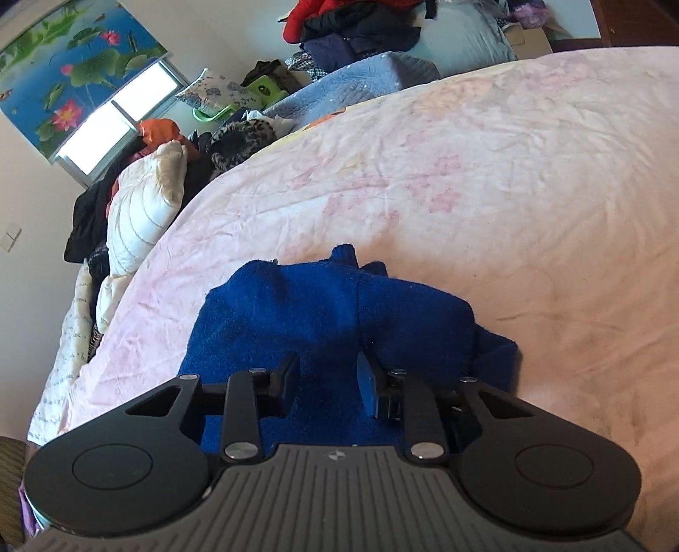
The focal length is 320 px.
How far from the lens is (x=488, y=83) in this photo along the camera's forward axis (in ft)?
0.844

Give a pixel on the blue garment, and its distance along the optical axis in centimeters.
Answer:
[321,310], 15.5 centimeters

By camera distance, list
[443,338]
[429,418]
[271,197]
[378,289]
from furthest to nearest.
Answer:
[271,197] → [378,289] → [443,338] → [429,418]

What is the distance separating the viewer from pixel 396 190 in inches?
9.39

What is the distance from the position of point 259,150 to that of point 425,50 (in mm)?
1110

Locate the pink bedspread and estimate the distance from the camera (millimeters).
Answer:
[467,170], 206 millimeters

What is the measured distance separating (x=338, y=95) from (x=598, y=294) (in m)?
0.600

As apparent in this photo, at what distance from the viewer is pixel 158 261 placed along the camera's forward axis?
49.5 centimetres

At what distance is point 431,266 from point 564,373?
0.322 feet

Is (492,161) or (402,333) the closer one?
(402,333)

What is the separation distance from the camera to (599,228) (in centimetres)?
12.3

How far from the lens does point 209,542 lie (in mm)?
33

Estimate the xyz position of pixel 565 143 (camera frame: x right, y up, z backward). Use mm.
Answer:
(160, 99, -162)

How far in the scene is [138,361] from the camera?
0.352 metres

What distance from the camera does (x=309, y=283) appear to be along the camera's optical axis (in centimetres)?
16.9

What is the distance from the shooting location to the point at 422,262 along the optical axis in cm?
18.5

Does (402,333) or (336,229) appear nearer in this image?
(402,333)

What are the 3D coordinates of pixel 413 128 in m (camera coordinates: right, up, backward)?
(0.076, 0.153, -0.279)

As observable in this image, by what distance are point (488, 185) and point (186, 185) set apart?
2.115 ft
